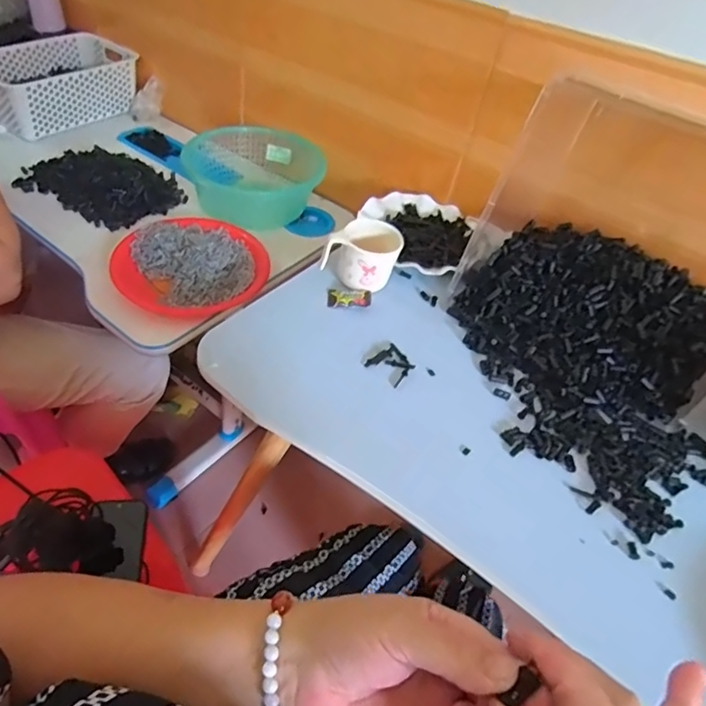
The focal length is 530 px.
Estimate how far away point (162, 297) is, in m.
0.787
